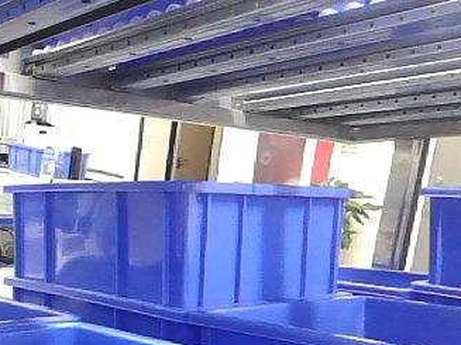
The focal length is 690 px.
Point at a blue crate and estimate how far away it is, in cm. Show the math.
Location: (176, 244)
Edges: (179, 182), (179, 307)
Size in pixels = 307 - 182 = 125 px
True size ≈ 14.8 cm
Distance from the camera = focal length × true size / size in pixels = 690 × 14.8 / 125 = 81.7 cm
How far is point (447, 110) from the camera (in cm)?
125.4
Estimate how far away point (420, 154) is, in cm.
146.1
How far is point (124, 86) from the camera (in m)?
1.152
